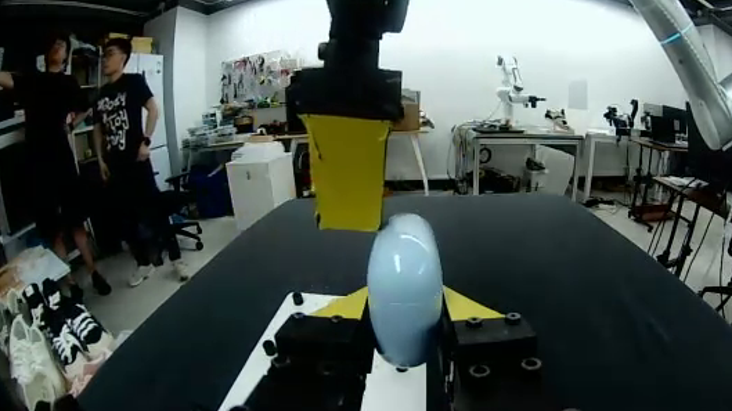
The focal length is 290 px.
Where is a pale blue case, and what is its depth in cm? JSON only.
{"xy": [404, 289], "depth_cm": 8.7}
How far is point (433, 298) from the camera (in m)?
0.091
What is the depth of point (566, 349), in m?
0.212
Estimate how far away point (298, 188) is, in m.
2.593
